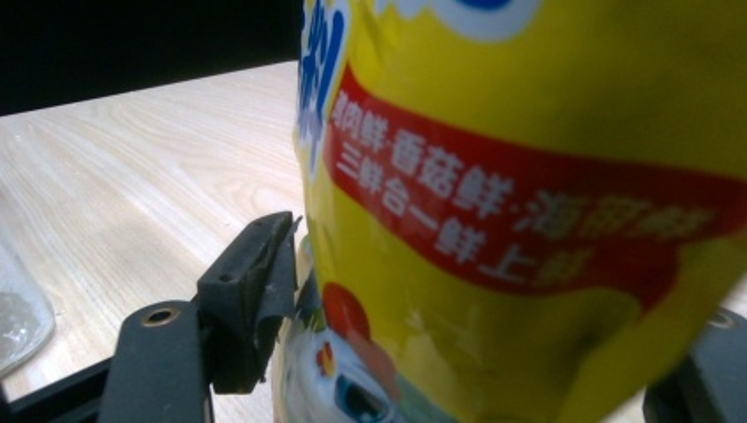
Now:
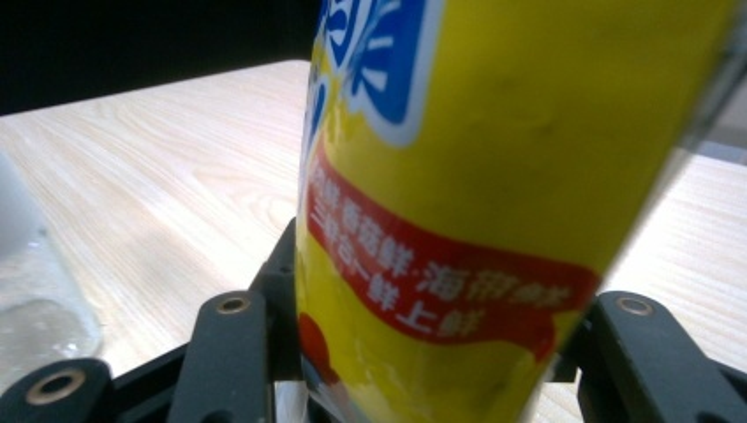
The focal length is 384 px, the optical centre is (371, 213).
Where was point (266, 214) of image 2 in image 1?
[249, 200]
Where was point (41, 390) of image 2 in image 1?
out of view
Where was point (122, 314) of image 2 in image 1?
[81, 302]
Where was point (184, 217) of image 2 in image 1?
[163, 206]
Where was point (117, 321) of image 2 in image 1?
[74, 310]
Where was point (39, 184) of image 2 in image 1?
[21, 177]
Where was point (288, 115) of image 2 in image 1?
[283, 109]
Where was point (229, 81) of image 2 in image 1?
[228, 81]
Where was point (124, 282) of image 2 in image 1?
[90, 270]
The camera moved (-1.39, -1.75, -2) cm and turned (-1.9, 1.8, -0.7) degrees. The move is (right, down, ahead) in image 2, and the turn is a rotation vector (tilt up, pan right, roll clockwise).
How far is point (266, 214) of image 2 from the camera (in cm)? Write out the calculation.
Match in image 1: (249, 200)
Lens distortion: small
Without the rotation = (249, 200) rotated by (1.9, -1.8, 0.7) degrees = (236, 185)
Disparity in x = 236 - 266 = -30 px
Pixels from centre = 236 - 371 = -135 px
Depth = (focal length · move right - pixels from centre · move ahead) / disparity = (384 · (-1.39) - (-135) · (-2)) / (-30) = (-533.76 - 270) / (-30) = -803.76 / (-30) = 26.8 cm
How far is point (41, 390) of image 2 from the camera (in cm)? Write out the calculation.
Match in image 1: out of view, so can't triangulate
Depth ≈ 5.5 cm
